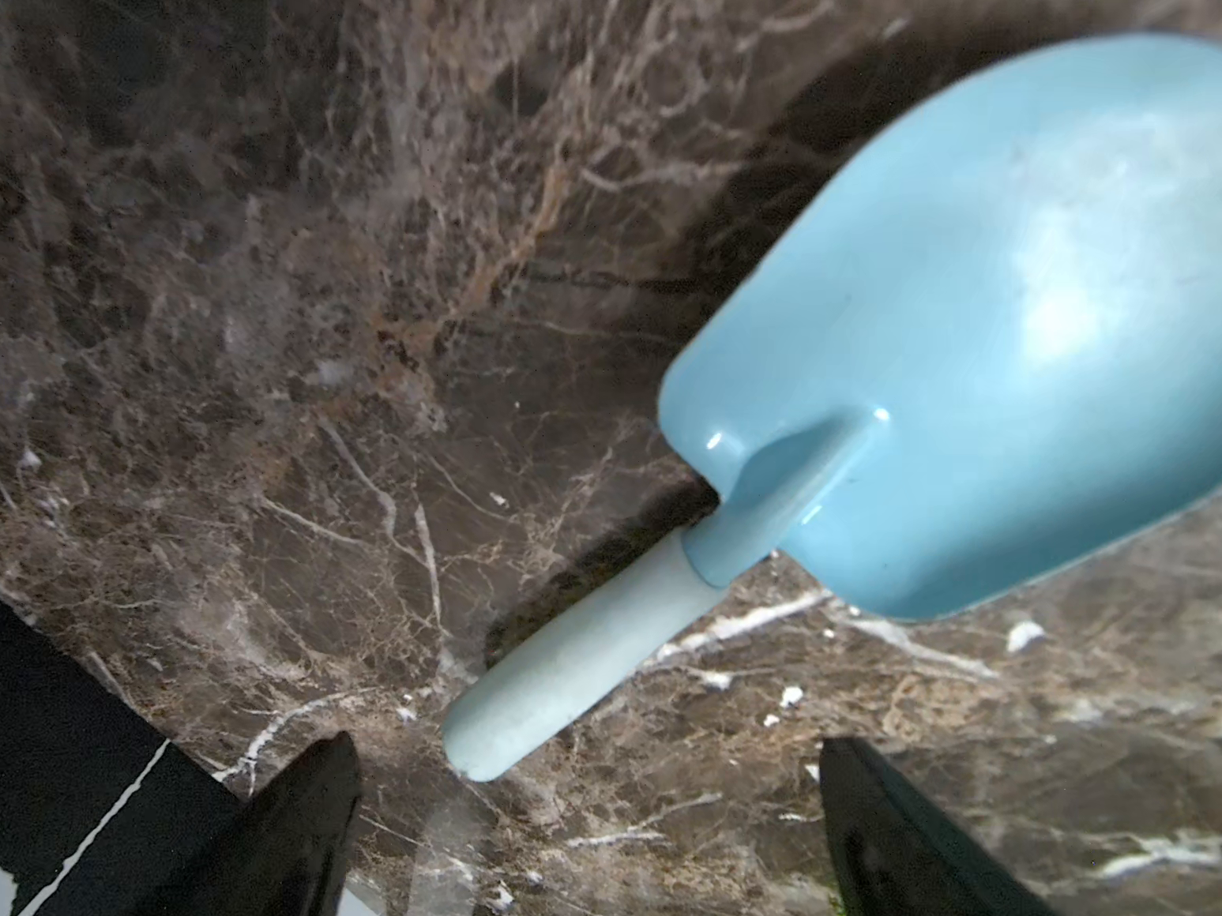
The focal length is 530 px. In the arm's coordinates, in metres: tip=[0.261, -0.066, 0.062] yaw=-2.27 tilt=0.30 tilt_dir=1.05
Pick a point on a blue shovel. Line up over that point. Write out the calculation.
Blue shovel: pixel (1038, 324)
Spot straight below the gripper: (626, 621)
Error right in the picture: about 0.059 m
Error up in the picture: about 0.068 m
Picture right, in the arm's axes = (cos(yaw), sin(yaw)) = (cos(-2.27), sin(-2.27)) = (-0.644, -0.765)
Picture up, in the arm's axes = (-sin(yaw), cos(yaw)) = (0.765, -0.644)
Move = error right * picture right + error up * picture up = 0.059 * (-0.644, -0.765) + 0.068 * (0.765, -0.644) = (0.014, -0.089) m
Goal = tip + move = (0.261, -0.066) + (0.014, -0.089) = (0.275, -0.155) m
Distance to move = sqrt(0.014^2 + (-0.089)^2) = 0.090 m
Already lined up (within 0.02 m)? 0.090 >= 0.02, so no
